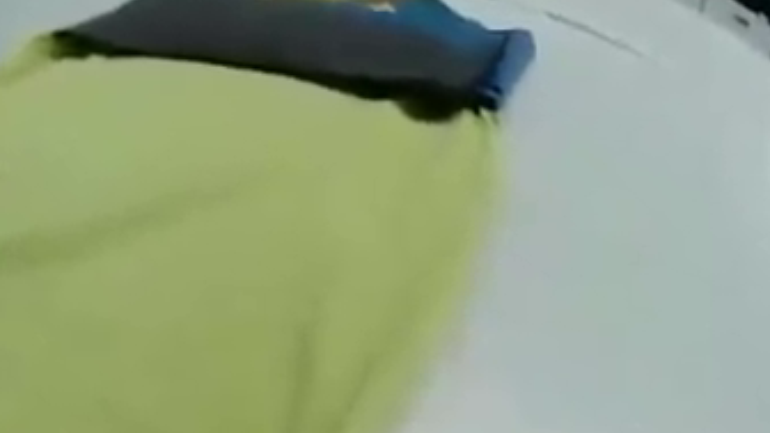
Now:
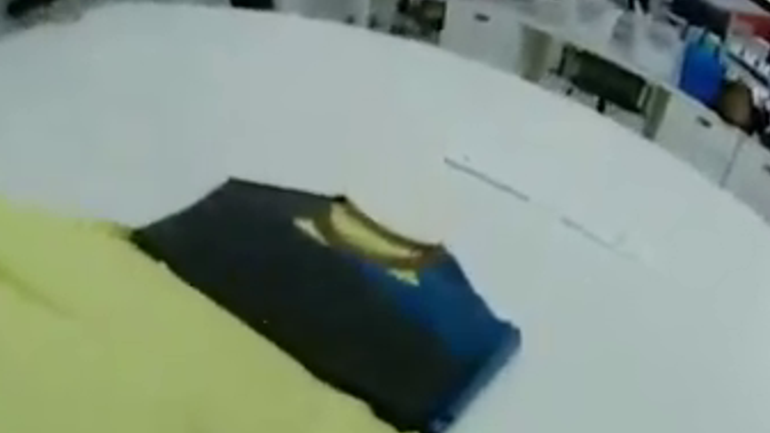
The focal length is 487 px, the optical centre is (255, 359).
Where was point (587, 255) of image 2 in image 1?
[590, 43]
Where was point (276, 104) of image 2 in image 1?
out of view
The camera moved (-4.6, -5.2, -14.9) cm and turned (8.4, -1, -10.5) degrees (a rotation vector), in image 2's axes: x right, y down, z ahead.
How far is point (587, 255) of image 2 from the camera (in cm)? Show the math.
In image 1: (590, 43)
Lens distortion: too large to triangulate
Depth ≈ 44.9 cm
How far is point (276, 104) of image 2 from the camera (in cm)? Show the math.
In image 1: out of view, so can't triangulate
Depth ≈ 67.5 cm
